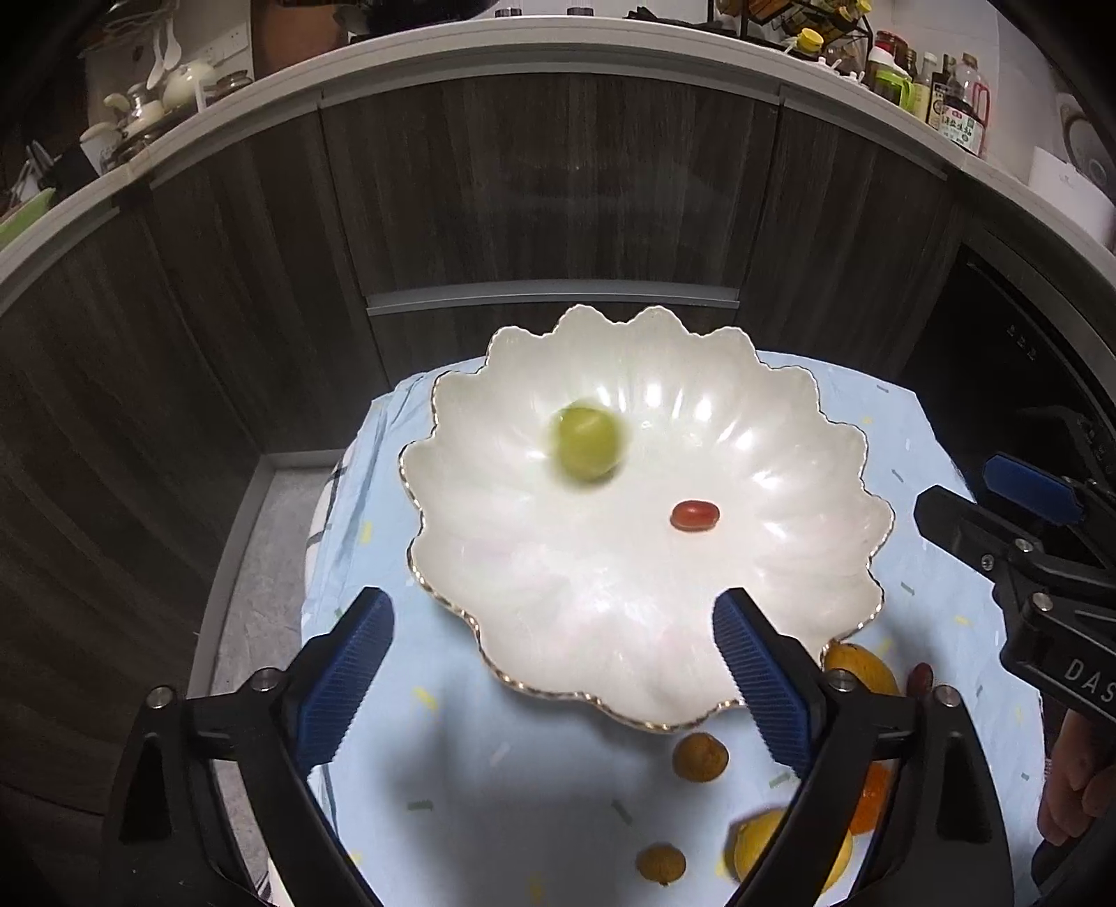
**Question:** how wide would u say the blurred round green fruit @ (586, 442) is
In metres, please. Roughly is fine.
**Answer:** My estimate is 0.04 m.

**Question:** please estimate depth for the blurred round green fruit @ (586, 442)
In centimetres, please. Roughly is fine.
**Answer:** The camera is 25 cm from the blurred round green fruit @ (586, 442).

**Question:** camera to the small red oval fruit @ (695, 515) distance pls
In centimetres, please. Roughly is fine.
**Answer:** It's about 25 cm away.

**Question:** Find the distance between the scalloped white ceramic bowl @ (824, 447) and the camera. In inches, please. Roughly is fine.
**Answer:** It's about 10 in away.

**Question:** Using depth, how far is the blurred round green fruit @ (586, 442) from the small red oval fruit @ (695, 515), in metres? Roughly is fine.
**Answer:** Close to 0.08 m.

